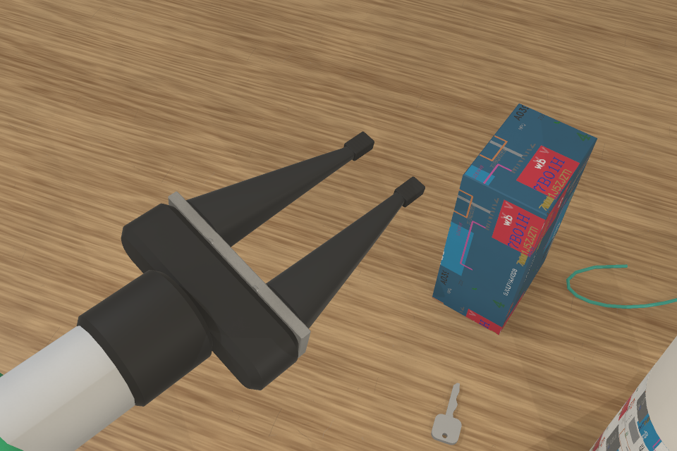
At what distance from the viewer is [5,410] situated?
0.305 m

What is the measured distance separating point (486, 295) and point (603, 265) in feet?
0.457

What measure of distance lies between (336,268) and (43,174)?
439 mm

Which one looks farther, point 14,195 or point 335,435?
point 14,195

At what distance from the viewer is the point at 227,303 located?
354mm

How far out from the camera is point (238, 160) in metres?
0.734

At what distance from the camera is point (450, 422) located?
570mm

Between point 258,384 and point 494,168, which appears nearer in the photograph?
point 258,384

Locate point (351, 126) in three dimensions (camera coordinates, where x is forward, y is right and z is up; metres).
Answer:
(0.770, 0.013, 0.100)

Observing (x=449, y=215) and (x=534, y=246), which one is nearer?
(x=534, y=246)

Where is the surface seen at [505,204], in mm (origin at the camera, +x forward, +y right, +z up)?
(517, 114, 15)

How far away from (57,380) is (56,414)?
0.014m

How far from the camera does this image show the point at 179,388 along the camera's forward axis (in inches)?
22.89

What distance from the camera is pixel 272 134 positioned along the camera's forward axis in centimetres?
75.8

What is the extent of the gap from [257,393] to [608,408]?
271mm

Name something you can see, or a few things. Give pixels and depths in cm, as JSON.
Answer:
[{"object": "key", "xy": [448, 421], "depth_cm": 57.0}]

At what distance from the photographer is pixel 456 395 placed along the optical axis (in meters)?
0.584

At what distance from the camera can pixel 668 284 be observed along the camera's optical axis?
66.3 cm
